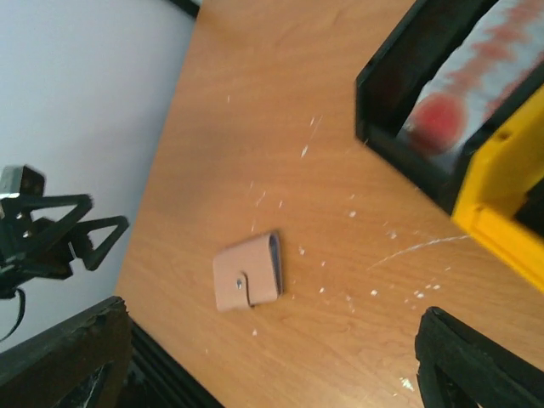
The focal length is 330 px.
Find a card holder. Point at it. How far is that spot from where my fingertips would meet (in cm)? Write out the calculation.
Where the fingertips would meet: pixel (276, 315), depth ≈ 9.6 cm
Card holder: pixel (246, 267), depth ≈ 40.2 cm
Forward = object depth - fingertip depth = 40.2 - 9.6 = 30.6 cm
Right of the fingertips ≈ -3.1 cm
Down from the fingertips ≈ 4.6 cm
Total distance = sqrt(forward^2 + right^2 + down^2) = sqrt(30.6^2 + (-3.1)^2 + 4.6^2) = 31.1 cm
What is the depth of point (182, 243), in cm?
55.1
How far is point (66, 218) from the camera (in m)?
0.330
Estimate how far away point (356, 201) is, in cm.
33.9
